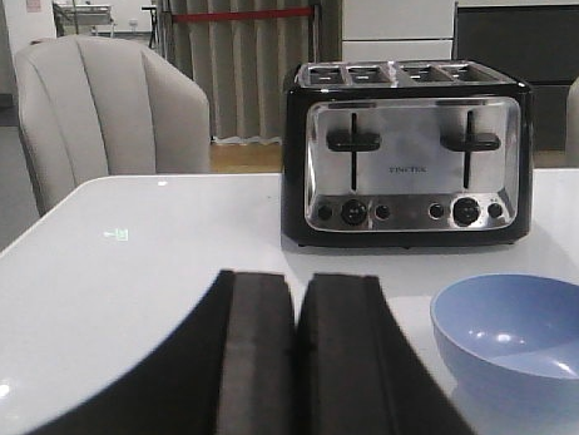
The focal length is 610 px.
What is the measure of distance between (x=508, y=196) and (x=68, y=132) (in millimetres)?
1100

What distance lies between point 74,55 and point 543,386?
4.528 feet

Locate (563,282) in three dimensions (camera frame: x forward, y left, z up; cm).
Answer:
(46.3, -20.5, -4.8)

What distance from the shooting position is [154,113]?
1599mm

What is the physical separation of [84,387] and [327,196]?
29.9 cm

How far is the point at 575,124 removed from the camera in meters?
1.584

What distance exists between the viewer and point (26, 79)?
136.7 centimetres

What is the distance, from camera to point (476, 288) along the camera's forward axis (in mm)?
474

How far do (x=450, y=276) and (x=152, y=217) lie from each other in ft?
1.237

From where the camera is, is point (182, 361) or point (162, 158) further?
point (162, 158)

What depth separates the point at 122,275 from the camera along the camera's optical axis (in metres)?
0.622

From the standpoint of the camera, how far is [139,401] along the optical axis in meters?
0.077

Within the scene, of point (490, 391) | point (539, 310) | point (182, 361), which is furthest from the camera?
point (539, 310)

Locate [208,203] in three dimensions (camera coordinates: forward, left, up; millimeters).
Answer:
(814, 107, 18)

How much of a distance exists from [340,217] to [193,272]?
15.9 centimetres

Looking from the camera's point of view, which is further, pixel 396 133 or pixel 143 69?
pixel 143 69

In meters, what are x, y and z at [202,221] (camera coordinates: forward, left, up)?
(0.757, 0.107, -0.004)

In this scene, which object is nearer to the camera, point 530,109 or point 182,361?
point 182,361

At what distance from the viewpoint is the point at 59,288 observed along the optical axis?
1.968 ft

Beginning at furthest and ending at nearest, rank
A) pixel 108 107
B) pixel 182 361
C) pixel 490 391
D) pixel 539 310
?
1. pixel 108 107
2. pixel 539 310
3. pixel 490 391
4. pixel 182 361

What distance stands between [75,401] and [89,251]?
0.269m

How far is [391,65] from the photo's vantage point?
764 millimetres

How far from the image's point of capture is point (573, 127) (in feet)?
5.223
